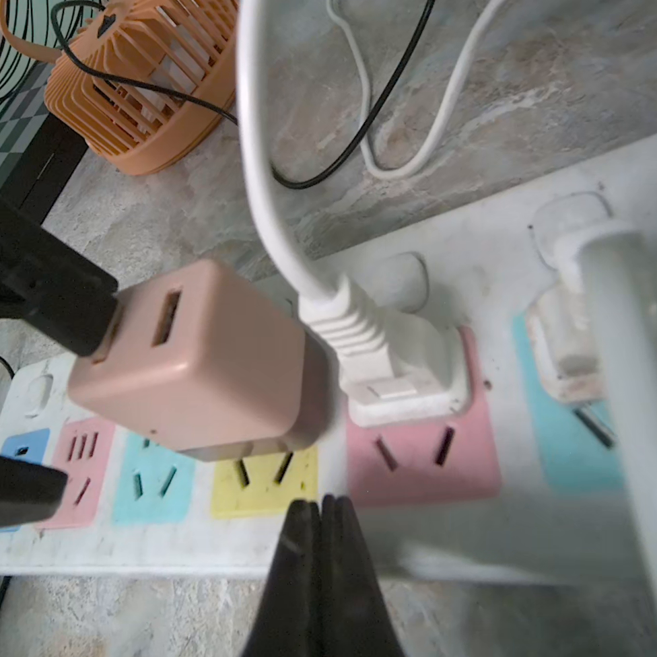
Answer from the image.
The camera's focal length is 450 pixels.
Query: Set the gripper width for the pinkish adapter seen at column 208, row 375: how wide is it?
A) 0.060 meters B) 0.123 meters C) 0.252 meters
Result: A
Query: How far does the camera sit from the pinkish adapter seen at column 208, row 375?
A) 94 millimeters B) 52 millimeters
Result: A
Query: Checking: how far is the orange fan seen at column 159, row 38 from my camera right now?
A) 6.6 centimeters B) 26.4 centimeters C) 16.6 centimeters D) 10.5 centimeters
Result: B
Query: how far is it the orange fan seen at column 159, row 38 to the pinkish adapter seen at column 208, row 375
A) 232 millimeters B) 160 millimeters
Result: A
